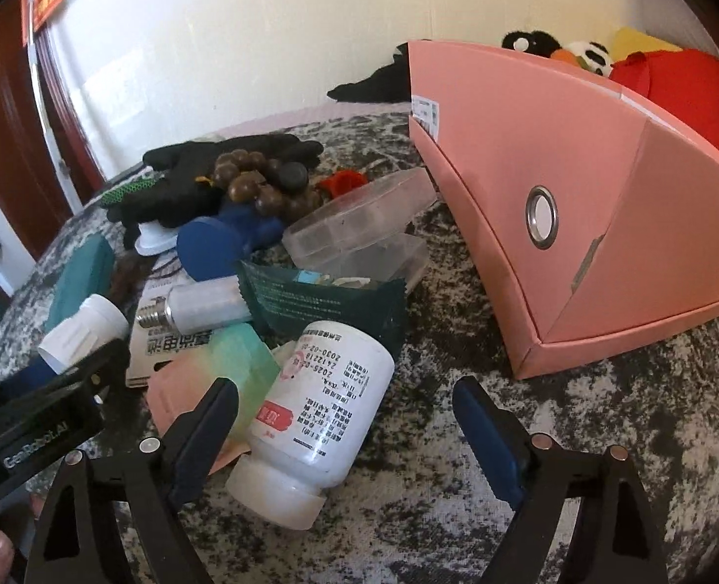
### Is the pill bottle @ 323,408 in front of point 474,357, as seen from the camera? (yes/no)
yes

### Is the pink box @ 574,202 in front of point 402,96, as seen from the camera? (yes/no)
yes

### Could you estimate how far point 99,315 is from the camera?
I'd estimate 15.1 centimeters.

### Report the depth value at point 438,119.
The camera is 22.9 centimeters from point 438,119.

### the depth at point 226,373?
Depth: 14.8 centimeters.

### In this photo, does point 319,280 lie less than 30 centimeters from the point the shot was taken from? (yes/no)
yes

